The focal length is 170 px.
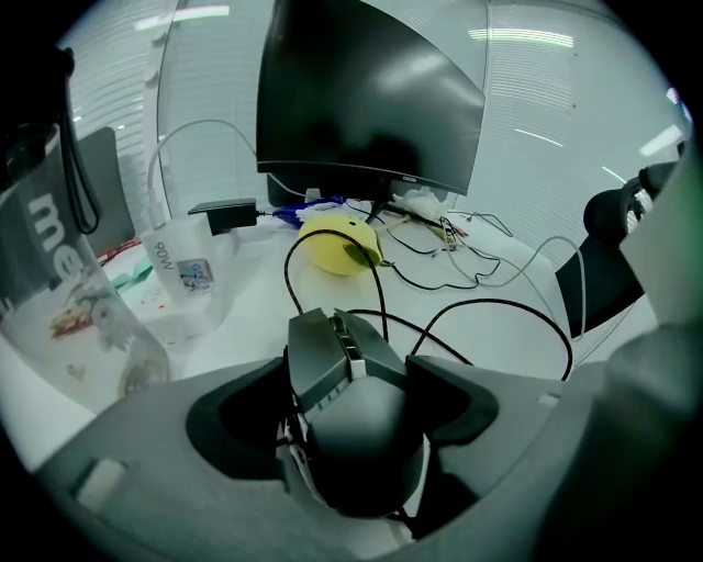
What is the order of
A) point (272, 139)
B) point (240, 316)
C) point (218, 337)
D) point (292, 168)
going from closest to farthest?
point (218, 337), point (240, 316), point (272, 139), point (292, 168)

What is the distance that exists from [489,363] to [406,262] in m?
0.172

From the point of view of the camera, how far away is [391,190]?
1.604ft

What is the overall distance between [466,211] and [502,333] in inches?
38.55

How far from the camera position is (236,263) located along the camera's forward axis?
19.6cm

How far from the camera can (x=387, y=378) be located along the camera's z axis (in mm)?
85

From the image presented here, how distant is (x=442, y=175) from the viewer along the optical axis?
1.218 feet

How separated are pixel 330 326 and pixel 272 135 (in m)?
0.264

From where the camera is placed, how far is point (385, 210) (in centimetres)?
44.6

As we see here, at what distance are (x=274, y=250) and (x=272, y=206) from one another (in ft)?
0.634

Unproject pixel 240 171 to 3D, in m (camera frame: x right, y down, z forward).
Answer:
(-0.252, -0.244, 0.294)

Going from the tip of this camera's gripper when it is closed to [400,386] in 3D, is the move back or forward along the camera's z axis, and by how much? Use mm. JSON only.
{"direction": "back", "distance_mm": 27}

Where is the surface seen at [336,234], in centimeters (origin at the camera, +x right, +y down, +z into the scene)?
(-1.4, -4.2, 15.2)

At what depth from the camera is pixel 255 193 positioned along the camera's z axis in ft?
1.124

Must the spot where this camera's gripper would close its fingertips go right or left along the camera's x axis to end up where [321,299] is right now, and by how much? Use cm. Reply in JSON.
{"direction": "left", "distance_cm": 3.9}

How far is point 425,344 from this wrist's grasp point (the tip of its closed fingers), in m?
0.064

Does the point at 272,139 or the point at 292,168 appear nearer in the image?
the point at 272,139

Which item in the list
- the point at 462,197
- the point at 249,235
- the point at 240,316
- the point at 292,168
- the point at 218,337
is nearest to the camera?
the point at 218,337

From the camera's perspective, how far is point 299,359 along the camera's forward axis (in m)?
0.086

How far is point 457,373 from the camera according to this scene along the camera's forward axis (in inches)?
2.48

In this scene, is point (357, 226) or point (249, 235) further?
point (249, 235)

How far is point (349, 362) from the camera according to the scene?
8.6 centimetres

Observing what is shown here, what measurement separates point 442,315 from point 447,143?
0.443 metres

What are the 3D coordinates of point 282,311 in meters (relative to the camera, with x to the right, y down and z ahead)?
(-0.065, 0.030, 0.149)

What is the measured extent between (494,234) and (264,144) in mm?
817

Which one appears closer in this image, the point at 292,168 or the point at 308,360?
the point at 308,360

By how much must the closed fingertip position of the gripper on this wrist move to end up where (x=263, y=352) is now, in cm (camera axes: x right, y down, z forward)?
(-7.7, 0.4, 0.4)
